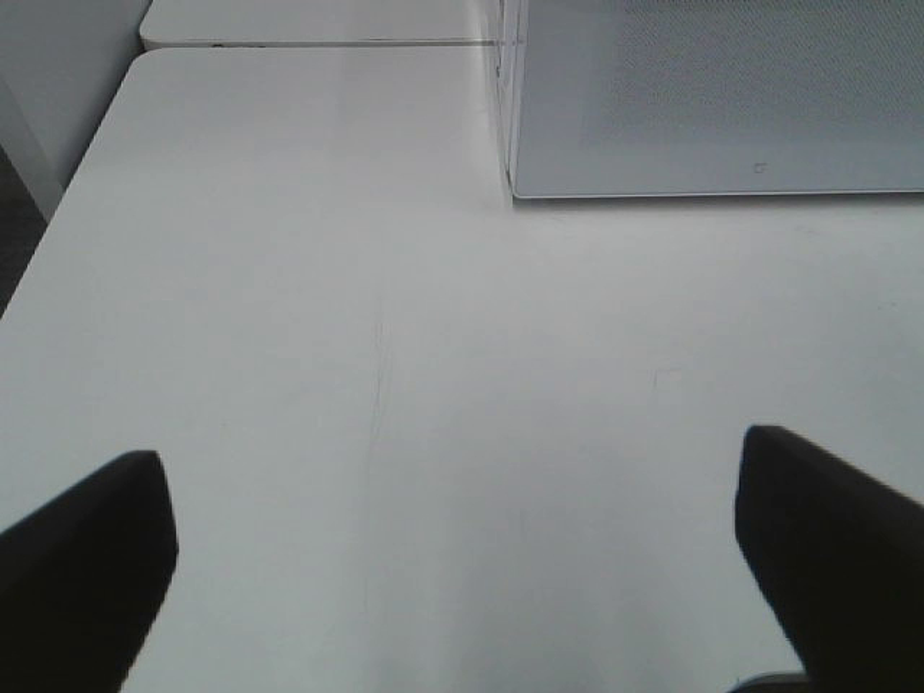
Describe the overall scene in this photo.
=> A mostly bare, pale surface with a few faint marks fills most of the view. A grey panel with a fine mesh-like pattern is at the top right, and a dark shape juts in from each lower side.
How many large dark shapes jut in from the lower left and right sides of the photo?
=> Two
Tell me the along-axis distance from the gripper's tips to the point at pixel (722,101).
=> 389 millimetres
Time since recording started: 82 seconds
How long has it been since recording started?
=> 82 seconds
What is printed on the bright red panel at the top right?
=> The panel is grey, not red.
